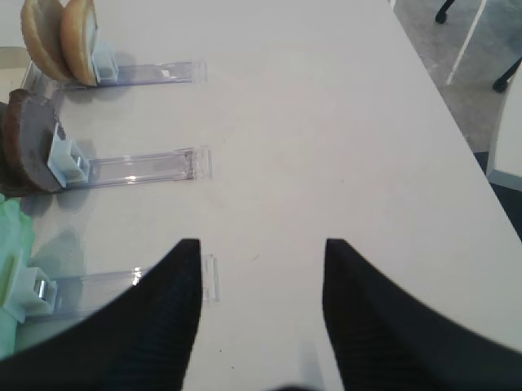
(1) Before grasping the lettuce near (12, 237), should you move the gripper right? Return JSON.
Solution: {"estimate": false}
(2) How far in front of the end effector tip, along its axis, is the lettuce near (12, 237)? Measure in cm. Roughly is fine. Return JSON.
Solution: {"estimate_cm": 15}
